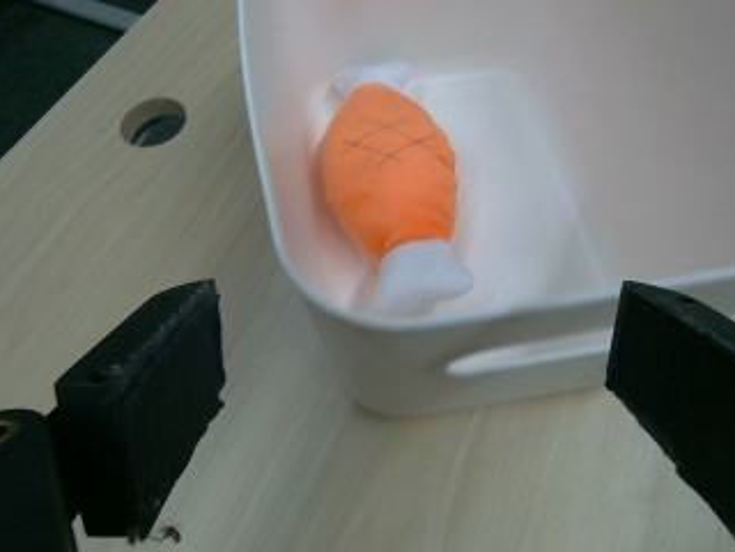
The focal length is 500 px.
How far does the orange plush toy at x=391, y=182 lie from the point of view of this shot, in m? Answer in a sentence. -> The distance from the camera to the orange plush toy at x=391, y=182 comes out to 0.262 metres.
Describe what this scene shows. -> A white plastic bin stands on a pale wood-grain surface with a round hole in it. Inside the bin lies a stuffed orange toy with white ends and dark crisscross lines. Two black gripper jaws are visible at the lower left and right.
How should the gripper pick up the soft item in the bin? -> Lower the open jaws on either side of its plump middle and close them gently, keeping clear of the bin's walls.
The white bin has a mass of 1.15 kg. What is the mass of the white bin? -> 1.15 kg
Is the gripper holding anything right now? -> No, its jaws are open with nothing held between them.
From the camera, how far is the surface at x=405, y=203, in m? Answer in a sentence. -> The distance between the lens and the surface at x=405, y=203 is 0.260 metres.
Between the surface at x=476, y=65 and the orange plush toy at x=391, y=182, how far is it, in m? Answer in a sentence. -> The distance separating the orange plush toy at x=391, y=182 and the surface at x=476, y=65 is roughly 0.158 metres.
